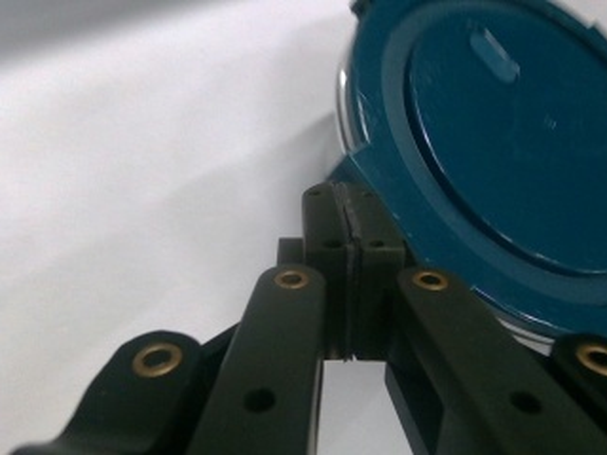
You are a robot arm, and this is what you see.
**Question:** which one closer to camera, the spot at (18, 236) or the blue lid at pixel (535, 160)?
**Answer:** blue lid at pixel (535, 160)

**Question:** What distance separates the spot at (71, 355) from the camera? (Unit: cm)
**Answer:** 13.5

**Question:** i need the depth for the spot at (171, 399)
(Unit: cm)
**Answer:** 5.4

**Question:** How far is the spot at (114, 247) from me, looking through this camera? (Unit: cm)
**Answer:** 15.2

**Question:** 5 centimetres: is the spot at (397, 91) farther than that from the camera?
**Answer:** Yep.

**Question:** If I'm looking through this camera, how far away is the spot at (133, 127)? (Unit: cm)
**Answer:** 17.2

